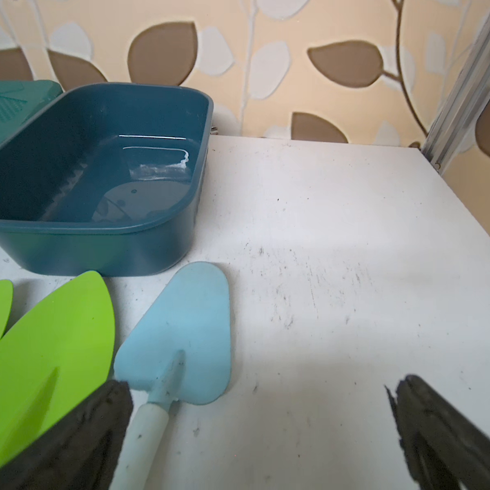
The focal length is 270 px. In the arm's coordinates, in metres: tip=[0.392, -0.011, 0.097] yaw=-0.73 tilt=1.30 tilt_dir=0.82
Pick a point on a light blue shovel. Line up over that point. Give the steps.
Light blue shovel: at (181, 330)
Spot straight below the gripper: (246, 459)
Error right in the image ≈ -0.049 m
Error up in the image ≈ 0.067 m
Image right, in the arm's axes = (cos(yaw), sin(yaw)) = (cos(-0.73), sin(-0.73)) = (0.745, -0.667)
Image up, in the arm's axes = (-sin(yaw), cos(yaw)) = (0.667, 0.745)
Move = error right × image right + error up × image up = -0.049 × (0.745, -0.667) + 0.067 × (0.667, 0.745) = (0.008, 0.083) m
New position = tip + move = (0.392, -0.011) + (0.008, 0.083) = (0.400, 0.072) m
Length of the move = √(0.008² + 0.083²) = 0.083 m
Lined up already (within 0.02 m)? 0.083 ≥ 0.02, so no
